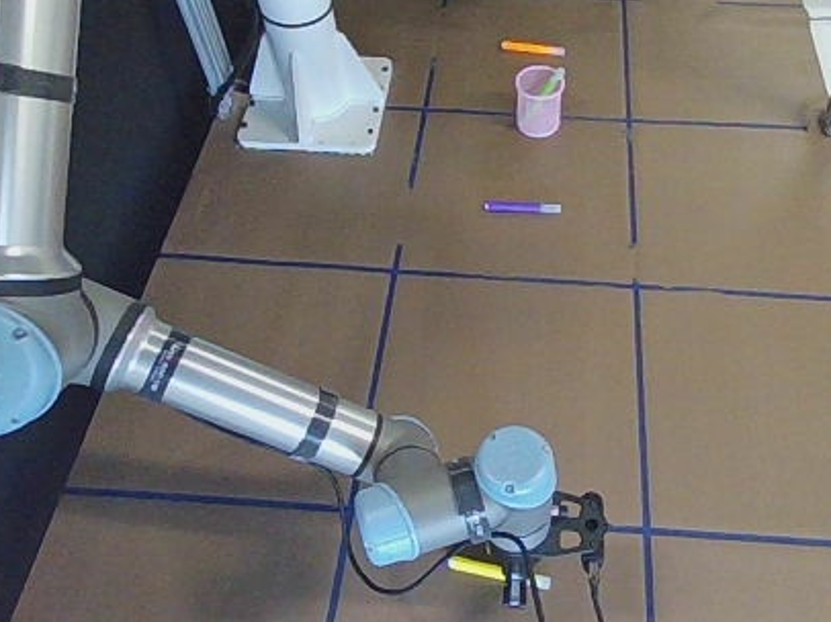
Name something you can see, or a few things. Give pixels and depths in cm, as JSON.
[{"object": "orange highlighter pen", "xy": [516, 46], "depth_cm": 158.7}, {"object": "purple highlighter pen", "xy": [508, 207], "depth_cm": 133.1}]
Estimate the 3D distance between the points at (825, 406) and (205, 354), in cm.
86.1
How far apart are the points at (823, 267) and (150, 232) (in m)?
1.21
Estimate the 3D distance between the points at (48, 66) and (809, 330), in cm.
106.3
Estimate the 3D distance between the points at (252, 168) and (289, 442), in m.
0.75
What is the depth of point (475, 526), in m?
0.71
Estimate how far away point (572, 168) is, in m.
1.39
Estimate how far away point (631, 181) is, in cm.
137.3
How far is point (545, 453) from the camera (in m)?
0.71
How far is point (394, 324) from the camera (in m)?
1.20
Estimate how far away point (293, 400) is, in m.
0.79
